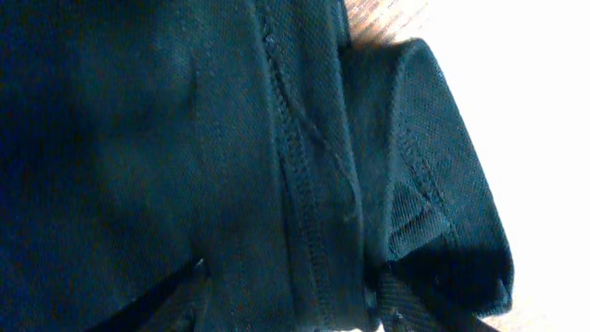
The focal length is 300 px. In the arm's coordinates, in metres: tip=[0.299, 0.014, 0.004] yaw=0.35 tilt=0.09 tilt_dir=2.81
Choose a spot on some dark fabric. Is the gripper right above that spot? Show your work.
Dark fabric: pixel (242, 146)
Going straight down, the gripper lands at: (291, 274)
Offset right in the picture: about -0.013 m
Offset up in the picture: about 0.042 m
Picture right, in the arm's axes = (cos(yaw), sin(yaw)) = (cos(0.35), sin(0.35)) = (0.939, 0.343)
Picture up, in the arm's axes = (-sin(yaw), cos(yaw)) = (-0.343, 0.939)
Move = offset right * picture right + offset up * picture up = -0.013 * (0.939, 0.343) + 0.042 * (-0.343, 0.939) = (-0.027, 0.035) m
New position = tip + move = (0.299, 0.014) + (-0.027, 0.035) = (0.272, 0.049) m
Length of the move = sqrt((-0.027)^2 + 0.035^2) = 0.044 m
Lined up (within 0.02 m)? 0.044 >= 0.02, so no
